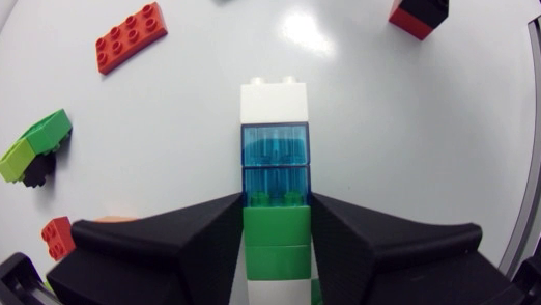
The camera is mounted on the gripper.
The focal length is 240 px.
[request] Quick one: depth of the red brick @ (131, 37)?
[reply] 5.3 inches
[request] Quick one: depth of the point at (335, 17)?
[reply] 5.5 inches
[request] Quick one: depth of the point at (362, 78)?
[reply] 5.4 inches
